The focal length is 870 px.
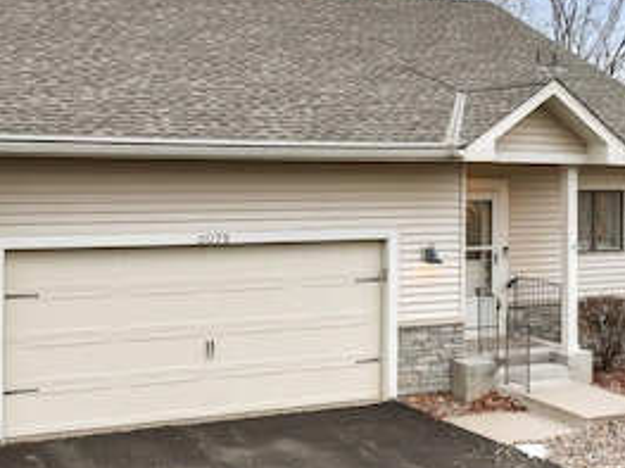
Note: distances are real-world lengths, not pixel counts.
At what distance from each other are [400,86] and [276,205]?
309cm

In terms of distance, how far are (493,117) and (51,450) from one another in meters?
6.48

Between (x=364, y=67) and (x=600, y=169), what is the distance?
438 cm

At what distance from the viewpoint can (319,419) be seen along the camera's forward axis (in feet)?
34.5

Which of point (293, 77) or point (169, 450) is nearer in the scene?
point (169, 450)

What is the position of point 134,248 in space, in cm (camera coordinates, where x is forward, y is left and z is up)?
(998, 201, -14)

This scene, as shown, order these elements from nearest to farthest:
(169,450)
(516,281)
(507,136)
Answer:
(169,450)
(507,136)
(516,281)

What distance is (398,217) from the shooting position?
440 inches

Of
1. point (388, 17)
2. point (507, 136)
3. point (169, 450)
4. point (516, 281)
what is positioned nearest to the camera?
point (169, 450)

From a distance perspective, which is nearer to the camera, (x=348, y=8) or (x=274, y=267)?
(x=274, y=267)

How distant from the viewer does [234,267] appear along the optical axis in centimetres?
1047

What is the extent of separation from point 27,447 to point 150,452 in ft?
4.38

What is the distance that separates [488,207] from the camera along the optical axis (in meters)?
13.4

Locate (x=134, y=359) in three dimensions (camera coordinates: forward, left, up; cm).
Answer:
(1011, 202, -141)

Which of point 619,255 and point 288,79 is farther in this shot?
point 619,255

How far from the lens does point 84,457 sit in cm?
909

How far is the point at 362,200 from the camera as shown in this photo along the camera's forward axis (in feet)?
36.1

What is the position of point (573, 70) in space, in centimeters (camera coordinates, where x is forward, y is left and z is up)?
(1641, -504, 317)

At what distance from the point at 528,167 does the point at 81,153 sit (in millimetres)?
7228

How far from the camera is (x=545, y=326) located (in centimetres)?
1377

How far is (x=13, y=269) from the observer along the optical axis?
31.2ft

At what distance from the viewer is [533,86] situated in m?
11.1

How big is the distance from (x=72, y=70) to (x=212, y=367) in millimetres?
3959
